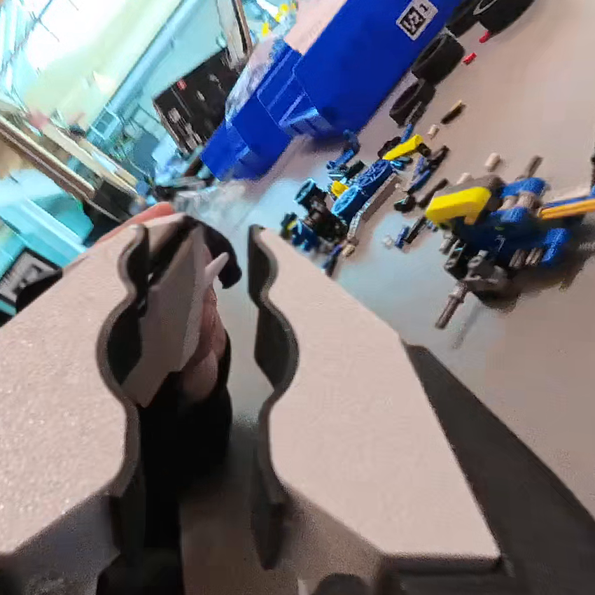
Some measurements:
How far is pixel (529, 111) away from pixel (120, 425)?
Options: 14.1 inches | 29.3 inches
=> 14.1 inches
How much greater is the camera distance to pixel (276, 359) than to pixel (120, 425)?
Options: 2.1 inches | 1.2 inches | 0.6 inches | 0.4 inches
=> 1.2 inches
Along the viewing direction, how far away is pixel (564, 526)?
Options: 2.9 inches | 6.0 inches | 12.3 inches
=> 2.9 inches
